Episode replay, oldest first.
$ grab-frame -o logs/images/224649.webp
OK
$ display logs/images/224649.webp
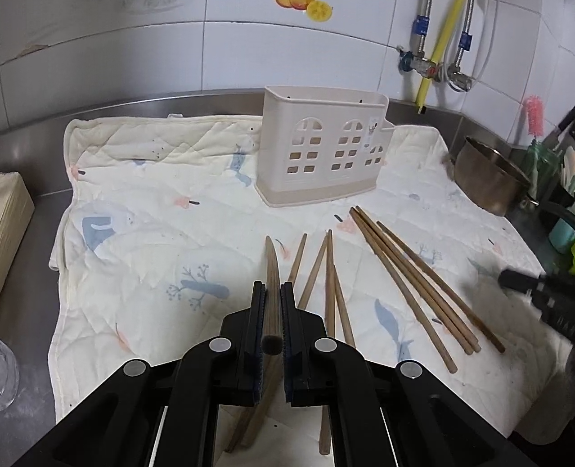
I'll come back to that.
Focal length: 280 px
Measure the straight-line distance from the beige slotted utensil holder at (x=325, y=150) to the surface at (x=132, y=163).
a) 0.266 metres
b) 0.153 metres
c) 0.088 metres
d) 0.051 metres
a
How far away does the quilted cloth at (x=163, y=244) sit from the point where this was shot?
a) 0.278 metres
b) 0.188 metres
a
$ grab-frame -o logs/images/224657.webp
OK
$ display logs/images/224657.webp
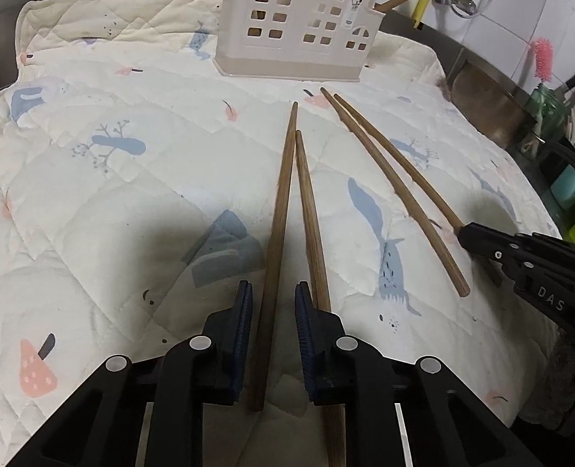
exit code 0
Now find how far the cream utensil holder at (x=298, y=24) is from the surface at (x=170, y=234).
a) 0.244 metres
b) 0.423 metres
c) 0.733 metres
a
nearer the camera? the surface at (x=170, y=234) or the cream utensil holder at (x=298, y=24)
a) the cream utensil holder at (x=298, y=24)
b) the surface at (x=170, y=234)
b
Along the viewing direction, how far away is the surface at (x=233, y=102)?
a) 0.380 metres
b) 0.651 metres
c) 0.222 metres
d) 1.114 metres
c
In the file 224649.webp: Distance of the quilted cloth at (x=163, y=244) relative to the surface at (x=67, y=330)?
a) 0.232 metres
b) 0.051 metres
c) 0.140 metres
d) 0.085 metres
c
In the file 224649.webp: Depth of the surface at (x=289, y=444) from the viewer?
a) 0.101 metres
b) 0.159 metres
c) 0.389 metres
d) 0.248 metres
b
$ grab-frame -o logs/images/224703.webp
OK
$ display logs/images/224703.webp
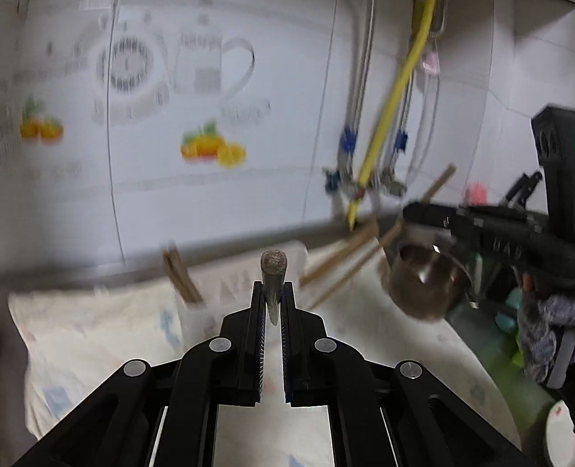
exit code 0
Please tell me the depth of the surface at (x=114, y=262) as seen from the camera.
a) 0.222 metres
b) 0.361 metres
b
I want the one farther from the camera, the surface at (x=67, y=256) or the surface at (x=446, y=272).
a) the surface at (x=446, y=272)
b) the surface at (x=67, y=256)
a
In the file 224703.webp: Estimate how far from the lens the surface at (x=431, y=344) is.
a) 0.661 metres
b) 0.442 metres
b
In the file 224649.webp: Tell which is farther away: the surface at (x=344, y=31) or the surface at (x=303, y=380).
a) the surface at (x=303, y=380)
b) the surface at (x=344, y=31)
b
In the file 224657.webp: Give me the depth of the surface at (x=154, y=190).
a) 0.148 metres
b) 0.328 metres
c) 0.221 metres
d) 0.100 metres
a
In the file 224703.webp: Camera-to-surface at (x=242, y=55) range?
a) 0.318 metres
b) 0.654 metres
a
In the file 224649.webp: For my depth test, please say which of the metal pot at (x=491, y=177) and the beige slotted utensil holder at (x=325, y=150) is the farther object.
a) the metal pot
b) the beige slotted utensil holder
a
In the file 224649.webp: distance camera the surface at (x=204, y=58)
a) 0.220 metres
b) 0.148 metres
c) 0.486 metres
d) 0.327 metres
d
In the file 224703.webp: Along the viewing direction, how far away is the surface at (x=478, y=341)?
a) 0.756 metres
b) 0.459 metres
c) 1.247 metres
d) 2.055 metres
b
